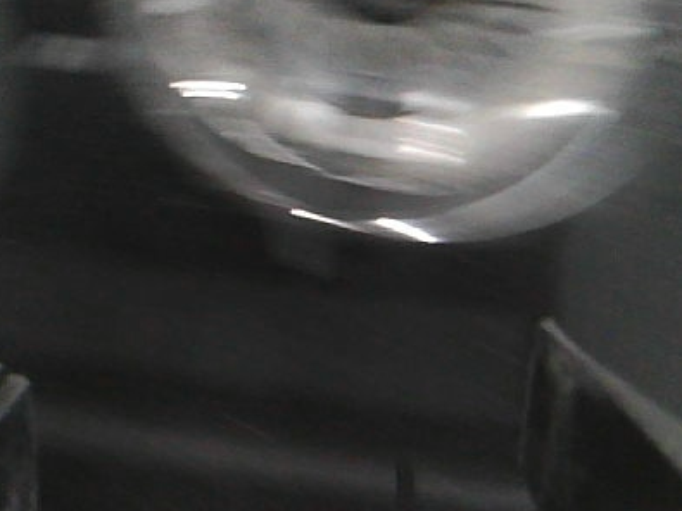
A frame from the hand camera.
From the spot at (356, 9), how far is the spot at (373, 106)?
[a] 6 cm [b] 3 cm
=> [b] 3 cm
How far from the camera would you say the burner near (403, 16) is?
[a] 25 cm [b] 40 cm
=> [a] 25 cm
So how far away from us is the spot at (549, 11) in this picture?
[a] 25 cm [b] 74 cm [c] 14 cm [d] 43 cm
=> [a] 25 cm
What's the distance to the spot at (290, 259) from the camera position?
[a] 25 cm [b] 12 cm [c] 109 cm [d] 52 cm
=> [a] 25 cm
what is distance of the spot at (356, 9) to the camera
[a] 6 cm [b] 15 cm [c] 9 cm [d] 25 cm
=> [d] 25 cm
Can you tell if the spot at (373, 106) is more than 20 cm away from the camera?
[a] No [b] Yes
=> [b] Yes
